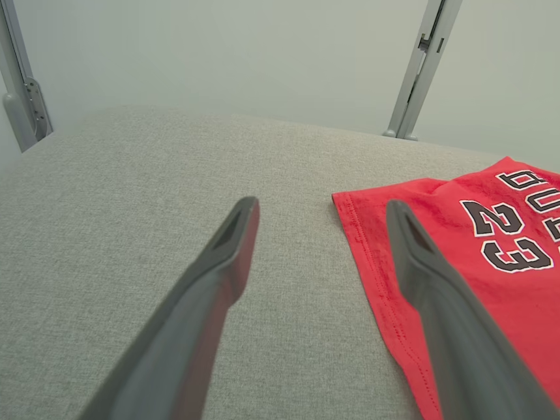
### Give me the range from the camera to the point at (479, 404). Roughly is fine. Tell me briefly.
Approximately 50 mm.

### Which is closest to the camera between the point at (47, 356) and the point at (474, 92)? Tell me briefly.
The point at (47, 356), I think.

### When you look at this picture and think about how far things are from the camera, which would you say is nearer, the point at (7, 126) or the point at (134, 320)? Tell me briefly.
The point at (134, 320) is nearer the lens.

